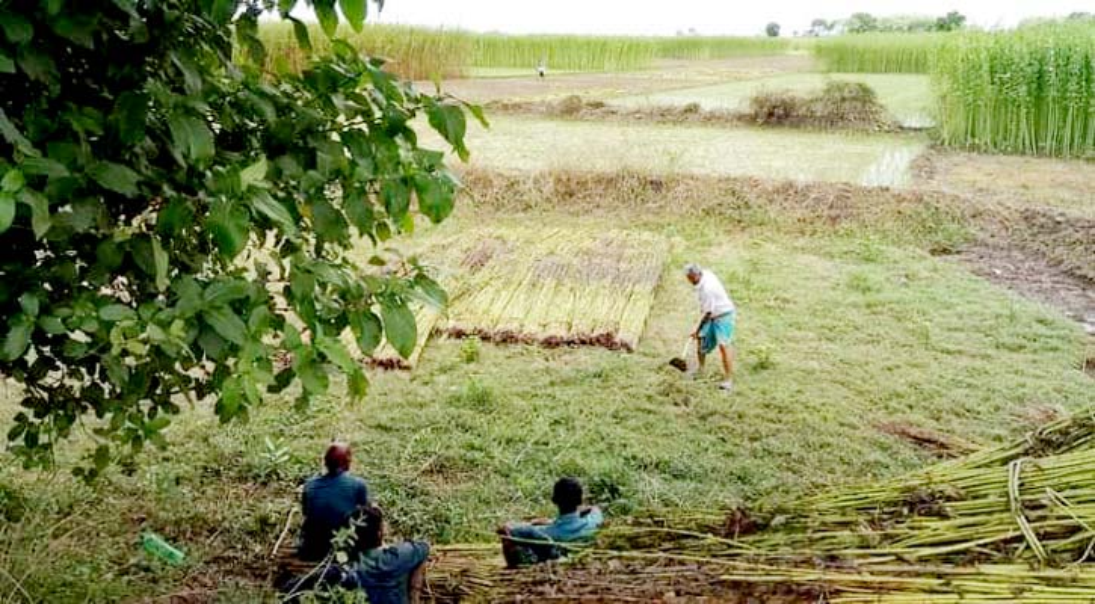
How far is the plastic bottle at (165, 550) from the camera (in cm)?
489.5
